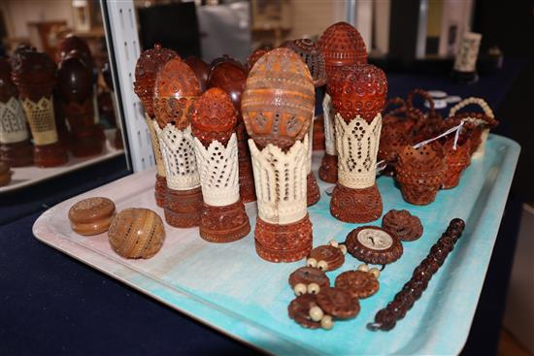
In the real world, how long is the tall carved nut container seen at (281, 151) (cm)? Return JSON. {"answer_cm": 14.5}
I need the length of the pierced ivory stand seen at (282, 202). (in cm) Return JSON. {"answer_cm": 8.1}
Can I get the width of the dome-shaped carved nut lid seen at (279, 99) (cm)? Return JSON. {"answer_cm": 4.7}
